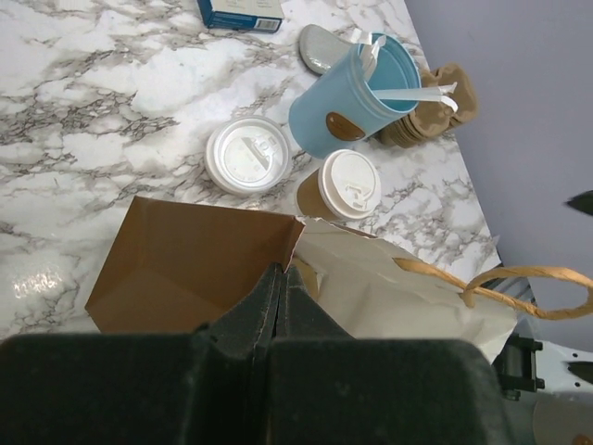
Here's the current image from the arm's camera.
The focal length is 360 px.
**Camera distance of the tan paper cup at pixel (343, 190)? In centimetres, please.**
about 42.6 centimetres

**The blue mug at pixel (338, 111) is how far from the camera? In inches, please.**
about 17.8 inches

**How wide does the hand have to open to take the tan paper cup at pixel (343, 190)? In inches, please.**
about 4.1 inches

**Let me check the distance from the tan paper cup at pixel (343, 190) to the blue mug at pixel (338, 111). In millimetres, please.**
about 104 millimetres

